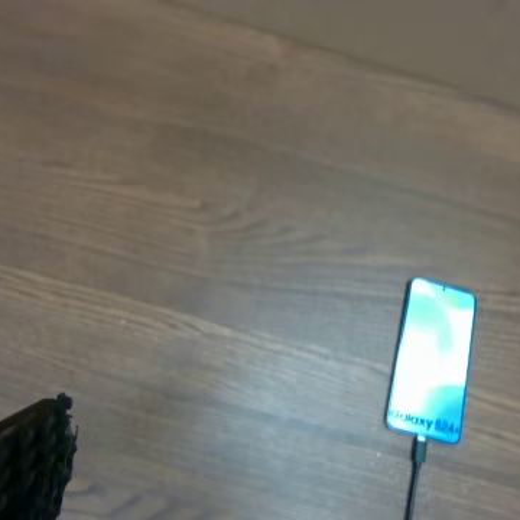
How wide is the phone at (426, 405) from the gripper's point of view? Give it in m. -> 0.076 m.
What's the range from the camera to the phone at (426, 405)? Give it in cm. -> 46.0 cm.
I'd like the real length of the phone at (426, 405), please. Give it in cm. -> 15.6 cm.
